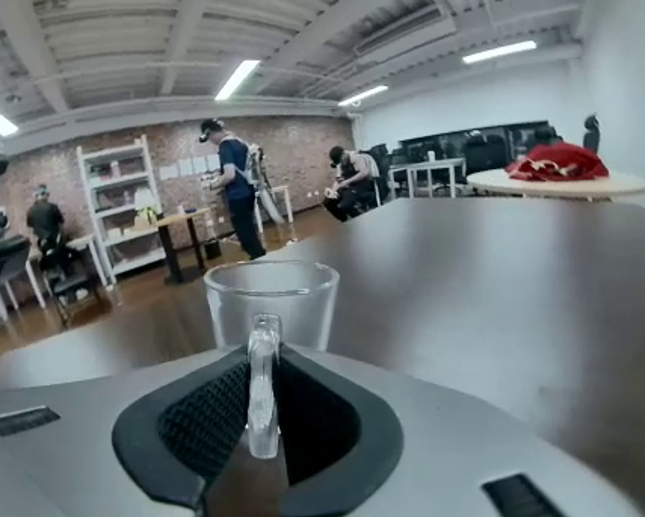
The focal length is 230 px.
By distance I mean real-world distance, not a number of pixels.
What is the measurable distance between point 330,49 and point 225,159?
3.25m

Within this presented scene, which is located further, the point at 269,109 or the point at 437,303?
the point at 269,109

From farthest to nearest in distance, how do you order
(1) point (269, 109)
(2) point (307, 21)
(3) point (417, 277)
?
1. (1) point (269, 109)
2. (2) point (307, 21)
3. (3) point (417, 277)

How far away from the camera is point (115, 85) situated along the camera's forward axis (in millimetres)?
1987

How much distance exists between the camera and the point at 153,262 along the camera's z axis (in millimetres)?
3441

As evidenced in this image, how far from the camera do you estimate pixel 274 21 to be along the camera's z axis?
2.12 meters

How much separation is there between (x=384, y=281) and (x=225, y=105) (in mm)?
5047

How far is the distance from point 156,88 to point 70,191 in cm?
240.6

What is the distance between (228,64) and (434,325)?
395.3 centimetres

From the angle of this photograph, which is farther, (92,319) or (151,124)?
(151,124)

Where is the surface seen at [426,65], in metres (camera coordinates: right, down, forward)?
(2.487, -3.988, 3.912)

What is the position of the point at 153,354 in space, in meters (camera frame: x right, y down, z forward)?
(-0.205, 0.129, 0.229)

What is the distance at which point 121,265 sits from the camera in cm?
287.8

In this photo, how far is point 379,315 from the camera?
0.934 ft

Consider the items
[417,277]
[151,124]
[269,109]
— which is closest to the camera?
[417,277]

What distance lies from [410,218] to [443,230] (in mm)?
145

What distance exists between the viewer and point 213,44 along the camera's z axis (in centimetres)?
220.6

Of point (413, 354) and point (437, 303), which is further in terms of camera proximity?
point (437, 303)

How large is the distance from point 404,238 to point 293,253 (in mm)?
251

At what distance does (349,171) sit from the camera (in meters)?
3.23

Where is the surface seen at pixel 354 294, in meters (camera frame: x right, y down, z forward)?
(0.046, 0.051, 0.336)

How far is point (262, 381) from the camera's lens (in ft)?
0.32

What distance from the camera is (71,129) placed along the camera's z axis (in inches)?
76.41
